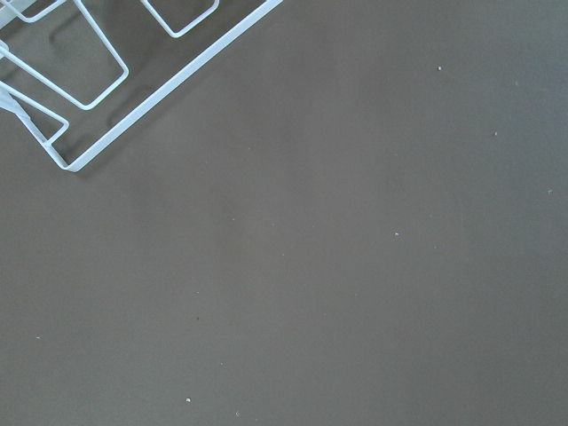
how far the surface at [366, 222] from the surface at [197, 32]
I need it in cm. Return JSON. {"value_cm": 19.8}
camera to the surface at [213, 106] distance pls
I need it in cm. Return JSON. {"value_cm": 32.2}
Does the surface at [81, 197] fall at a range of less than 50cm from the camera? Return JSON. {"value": true}
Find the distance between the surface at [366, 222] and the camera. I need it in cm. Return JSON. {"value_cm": 31.6}
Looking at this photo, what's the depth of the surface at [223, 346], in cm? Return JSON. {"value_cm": 31.5}
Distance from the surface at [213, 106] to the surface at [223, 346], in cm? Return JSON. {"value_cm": 18.6}
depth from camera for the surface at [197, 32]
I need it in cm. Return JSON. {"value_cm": 32.3}
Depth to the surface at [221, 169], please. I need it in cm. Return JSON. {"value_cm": 32.0}
